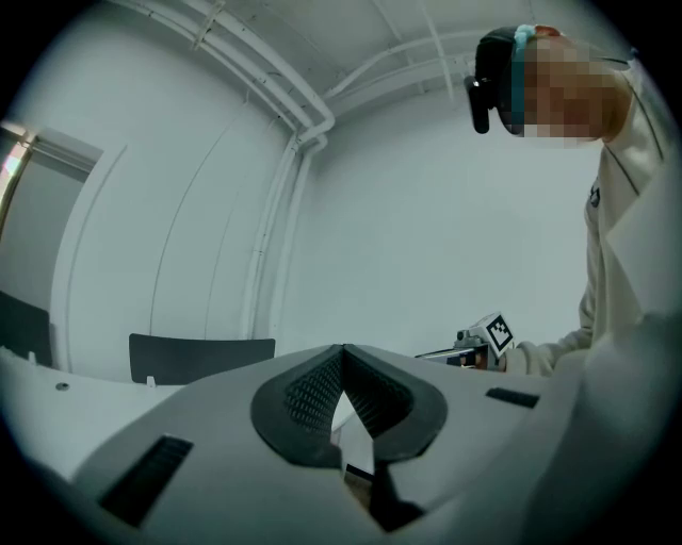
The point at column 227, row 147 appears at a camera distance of 0.83 m.
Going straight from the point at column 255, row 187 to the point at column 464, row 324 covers 1.62 m.
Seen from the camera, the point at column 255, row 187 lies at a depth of 1.05 m.
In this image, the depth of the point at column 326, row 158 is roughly 1.70 m.
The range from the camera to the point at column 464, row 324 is 0.71 m.
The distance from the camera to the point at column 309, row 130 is 1.22 m.
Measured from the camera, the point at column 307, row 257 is 1.33 m away.
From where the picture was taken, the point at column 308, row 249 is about 1.35 m away.
